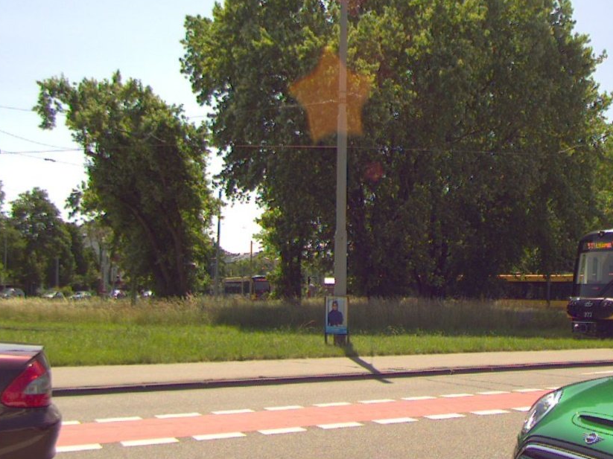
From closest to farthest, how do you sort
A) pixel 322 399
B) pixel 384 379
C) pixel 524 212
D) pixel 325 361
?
pixel 322 399 → pixel 384 379 → pixel 325 361 → pixel 524 212

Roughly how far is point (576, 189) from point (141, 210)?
26.1 meters

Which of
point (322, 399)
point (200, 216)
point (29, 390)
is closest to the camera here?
point (29, 390)

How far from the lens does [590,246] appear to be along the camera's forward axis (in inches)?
915

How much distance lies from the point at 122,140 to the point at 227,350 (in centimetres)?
2742

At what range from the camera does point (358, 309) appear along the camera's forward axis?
24.6 metres

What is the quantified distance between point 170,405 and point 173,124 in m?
29.7

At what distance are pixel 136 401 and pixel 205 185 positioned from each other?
103 ft

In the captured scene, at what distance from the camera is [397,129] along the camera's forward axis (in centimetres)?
2987

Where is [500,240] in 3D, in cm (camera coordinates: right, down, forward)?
(1087, 56, 4023)

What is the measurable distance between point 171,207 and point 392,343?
86.1 ft

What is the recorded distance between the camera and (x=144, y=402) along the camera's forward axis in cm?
978

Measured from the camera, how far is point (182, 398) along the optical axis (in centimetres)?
1032

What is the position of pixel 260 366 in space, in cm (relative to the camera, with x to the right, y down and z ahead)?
(-83, 243, 1359)

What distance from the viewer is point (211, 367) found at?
13262 millimetres

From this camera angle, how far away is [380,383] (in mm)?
11546

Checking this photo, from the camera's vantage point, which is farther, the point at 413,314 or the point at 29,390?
the point at 413,314

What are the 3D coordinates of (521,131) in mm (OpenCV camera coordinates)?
(10755, -4739, 36054)

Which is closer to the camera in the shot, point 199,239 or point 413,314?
point 413,314

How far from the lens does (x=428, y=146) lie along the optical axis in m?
30.9

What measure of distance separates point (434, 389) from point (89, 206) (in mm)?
39390

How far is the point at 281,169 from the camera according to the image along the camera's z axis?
101ft

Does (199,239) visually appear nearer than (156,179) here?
No
